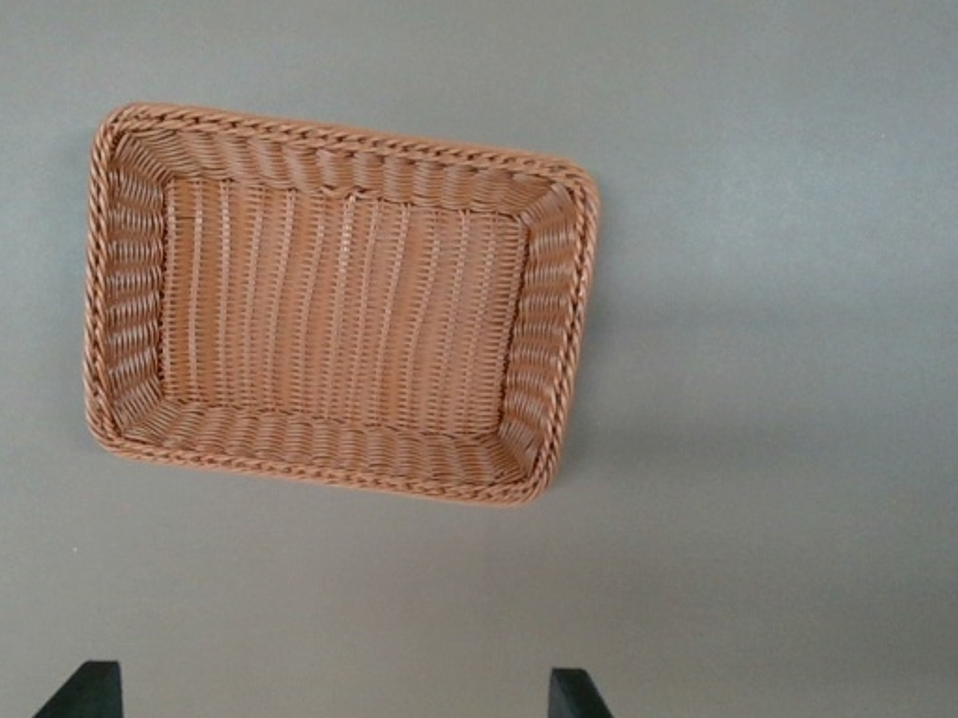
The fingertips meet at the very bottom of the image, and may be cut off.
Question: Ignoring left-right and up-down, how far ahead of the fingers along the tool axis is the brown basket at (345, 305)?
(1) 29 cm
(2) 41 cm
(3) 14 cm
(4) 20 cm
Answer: 2

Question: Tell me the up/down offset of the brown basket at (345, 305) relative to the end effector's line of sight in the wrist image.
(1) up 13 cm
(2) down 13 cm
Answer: 1

